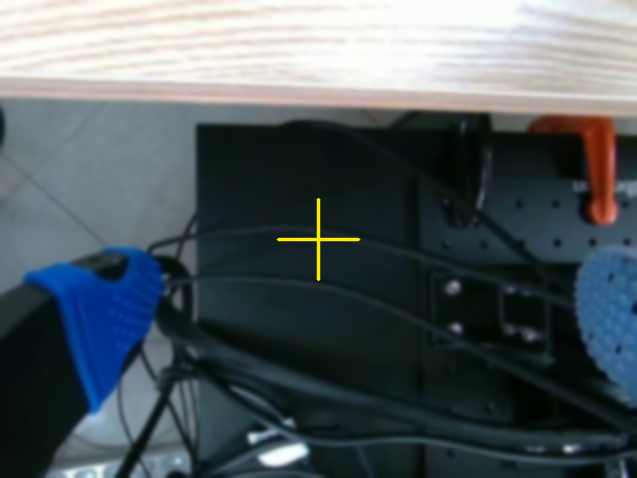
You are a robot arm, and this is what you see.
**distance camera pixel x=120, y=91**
14.3 cm.

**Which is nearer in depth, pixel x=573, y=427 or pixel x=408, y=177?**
Pixel x=573, y=427.

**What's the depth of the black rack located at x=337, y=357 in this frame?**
37.8 cm.

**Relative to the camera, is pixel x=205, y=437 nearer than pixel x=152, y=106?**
Yep.

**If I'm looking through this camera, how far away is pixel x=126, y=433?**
86.3 cm.

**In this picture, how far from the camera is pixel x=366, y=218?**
38.8 cm.

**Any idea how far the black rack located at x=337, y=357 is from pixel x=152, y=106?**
67.9 cm.

